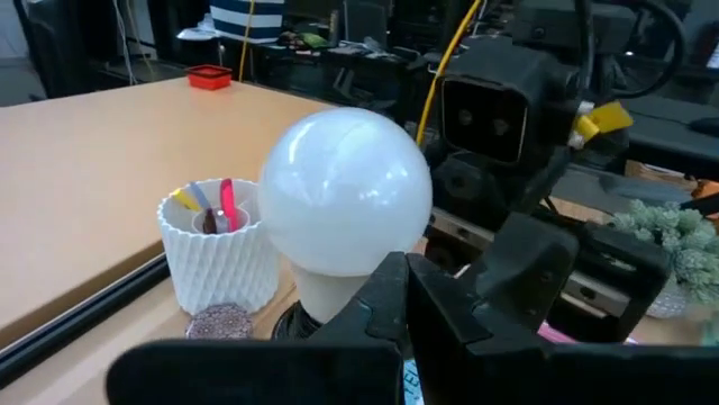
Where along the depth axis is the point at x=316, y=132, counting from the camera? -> Its depth is about 13.3 centimetres.
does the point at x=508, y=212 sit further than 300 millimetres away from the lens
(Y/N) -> N
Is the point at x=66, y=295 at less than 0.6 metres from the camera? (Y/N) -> Y
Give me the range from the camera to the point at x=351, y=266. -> Depth: 12.7 centimetres.
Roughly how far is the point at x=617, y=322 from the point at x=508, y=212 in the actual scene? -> I get 6.6 centimetres.
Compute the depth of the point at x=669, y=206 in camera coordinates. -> 46.1 centimetres from the camera.
